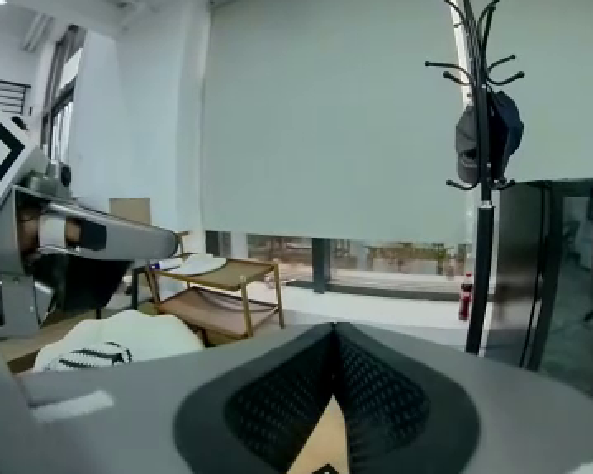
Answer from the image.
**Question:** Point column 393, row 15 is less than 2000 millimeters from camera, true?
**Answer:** Yes.

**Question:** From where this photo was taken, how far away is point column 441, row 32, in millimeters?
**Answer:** I'd estimate 832 millimeters.

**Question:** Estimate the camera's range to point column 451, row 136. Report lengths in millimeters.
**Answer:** Close to 943 millimeters.

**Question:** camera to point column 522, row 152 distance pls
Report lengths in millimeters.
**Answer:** I'd estimate 792 millimeters.

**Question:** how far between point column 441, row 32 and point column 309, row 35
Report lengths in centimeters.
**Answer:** It's about 72.5 centimeters.

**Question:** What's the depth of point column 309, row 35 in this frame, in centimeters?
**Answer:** About 113.5 centimeters.

